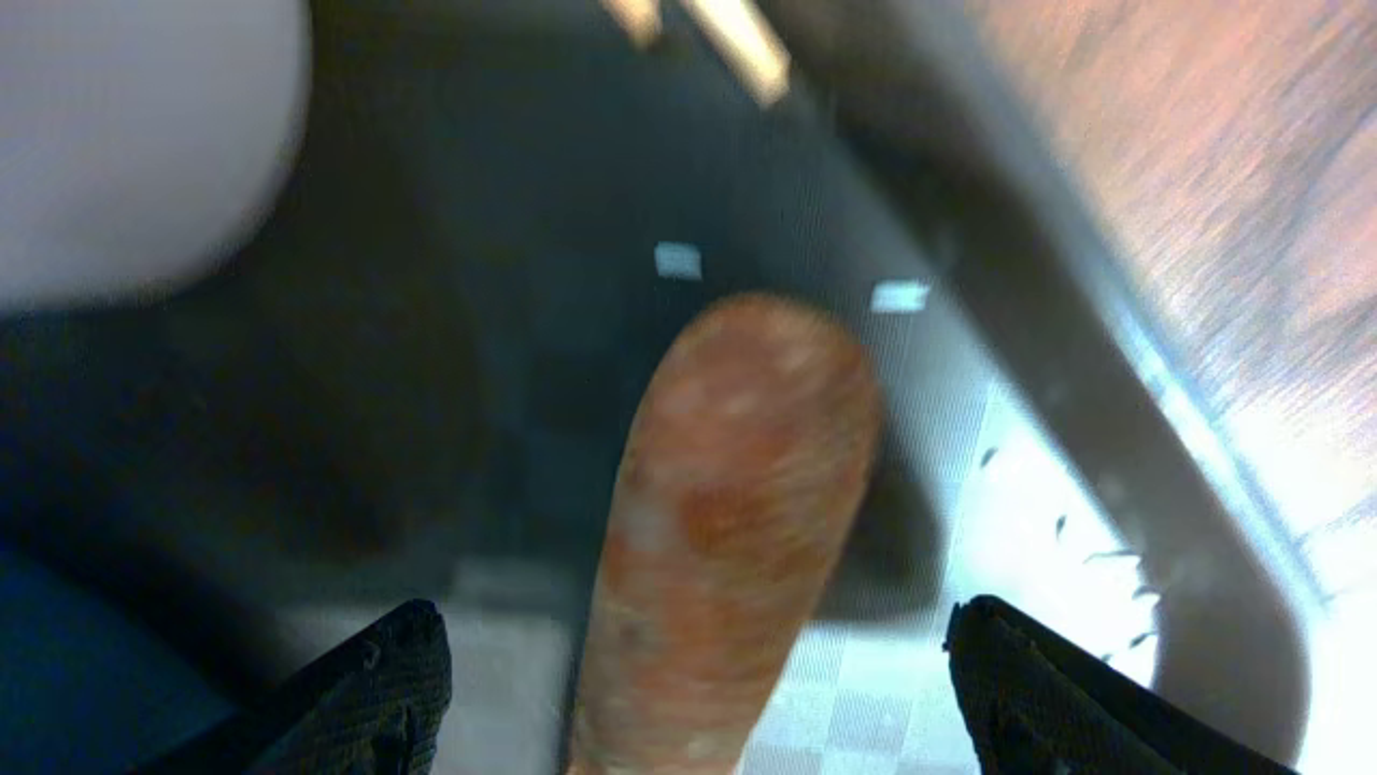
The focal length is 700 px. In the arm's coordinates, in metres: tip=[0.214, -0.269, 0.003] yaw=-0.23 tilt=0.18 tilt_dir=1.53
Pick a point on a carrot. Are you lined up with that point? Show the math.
Carrot: at (734, 453)
Where the gripper would land: (689, 591)
Error right in the image ≈ 0.006 m
Error up in the image ≈ 0.026 m
Image right, in the arm's axes = (cos(yaw), sin(yaw)) = (cos(-0.23), sin(-0.23)) = (0.974, -0.228)
Image up, in the arm's axes = (-sin(yaw), cos(yaw)) = (0.228, 0.974)
Move = error right * image right + error up * image up = 0.006 * (0.974, -0.228) + 0.026 * (0.228, 0.974) = (0.012, 0.024) m
Goal = tip + move = (0.214, -0.269) + (0.012, 0.024) = (0.226, -0.245) m
Length of the move = sqrt(0.012^2 + 0.024^2) = 0.027 m
Lined up (within 0.02 m)? 0.027 >= 0.02, so no
